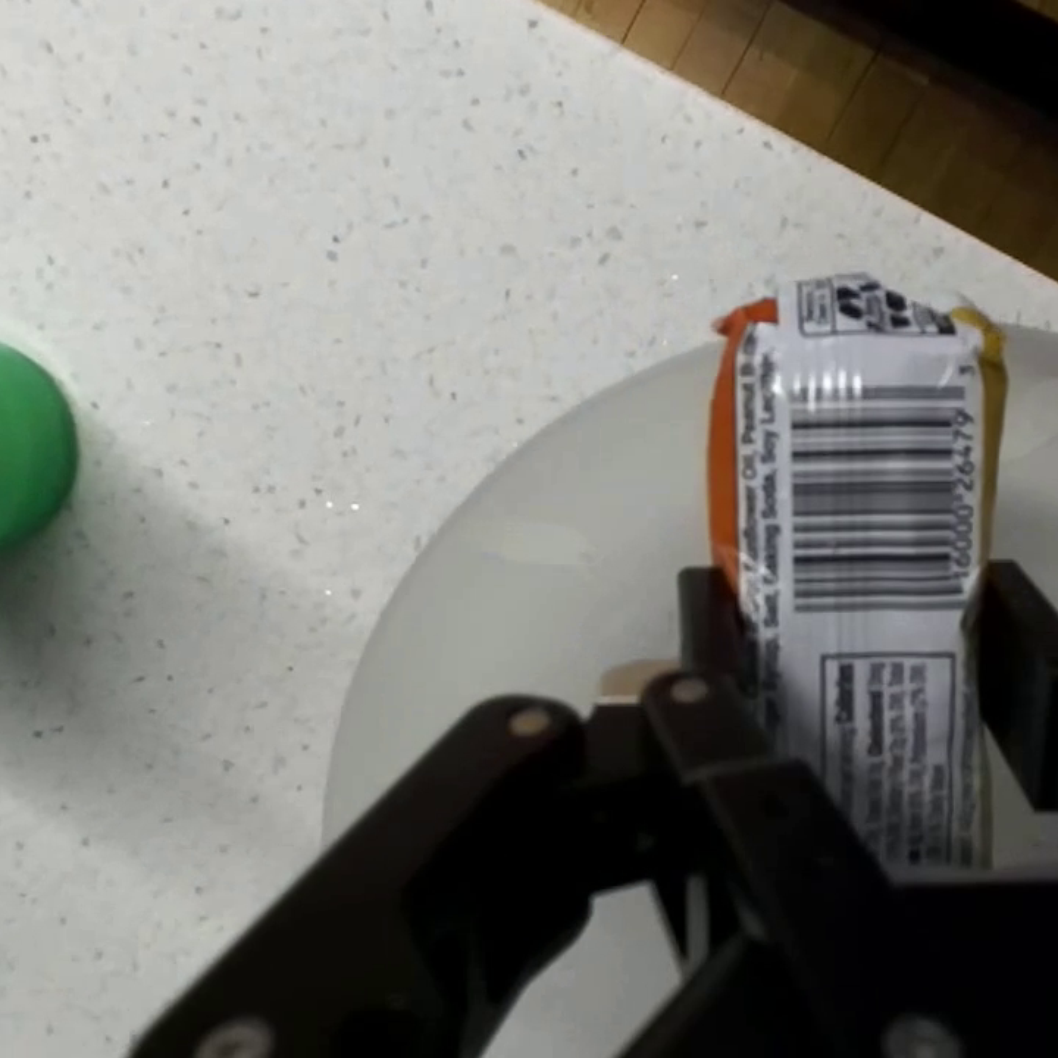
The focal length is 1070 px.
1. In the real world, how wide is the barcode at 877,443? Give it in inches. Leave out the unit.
1.0
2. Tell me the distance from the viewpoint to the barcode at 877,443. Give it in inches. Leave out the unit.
6.2
